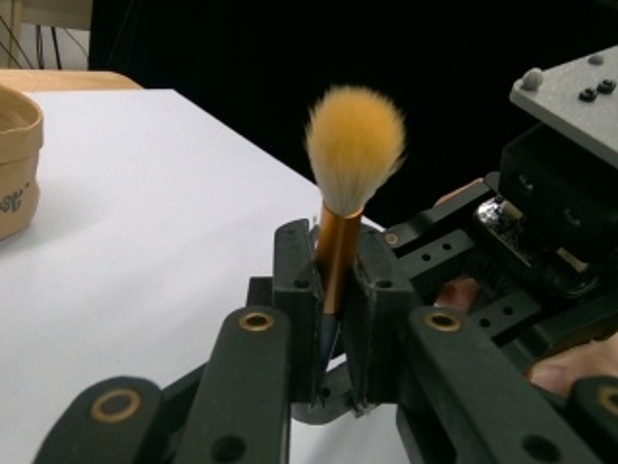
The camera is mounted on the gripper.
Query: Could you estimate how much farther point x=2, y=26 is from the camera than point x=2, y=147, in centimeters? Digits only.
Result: 104.4
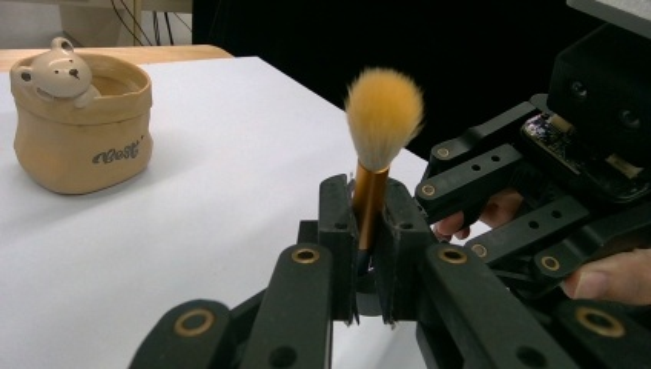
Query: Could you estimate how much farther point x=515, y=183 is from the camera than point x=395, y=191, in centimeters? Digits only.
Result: 5.0
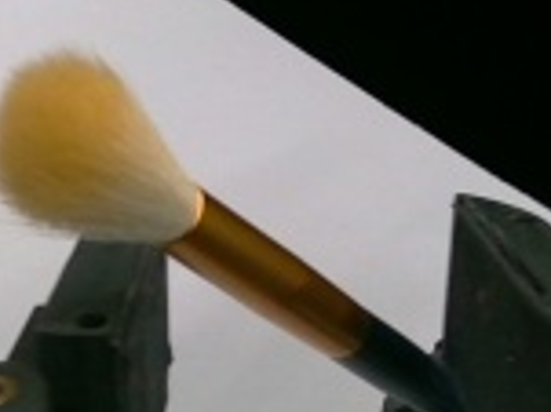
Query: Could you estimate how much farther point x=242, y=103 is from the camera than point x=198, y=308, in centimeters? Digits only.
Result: 14.3
